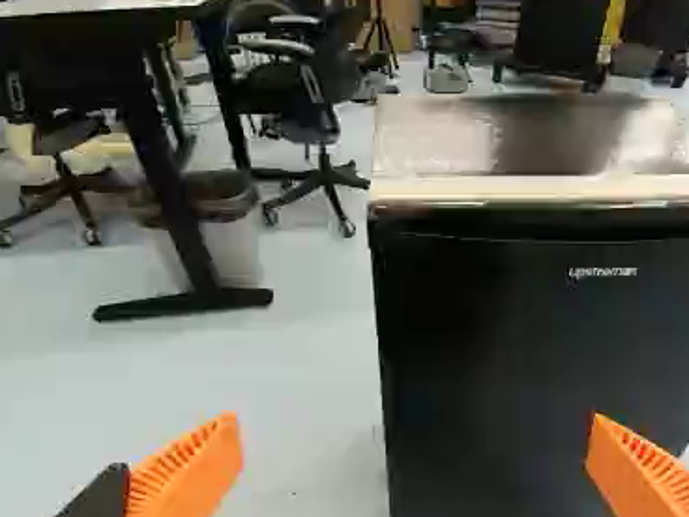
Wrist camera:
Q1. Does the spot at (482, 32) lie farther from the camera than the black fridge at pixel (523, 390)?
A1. yes

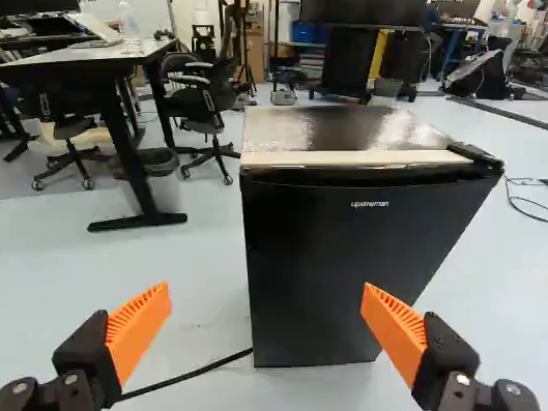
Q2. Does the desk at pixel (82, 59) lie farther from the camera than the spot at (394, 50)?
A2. no

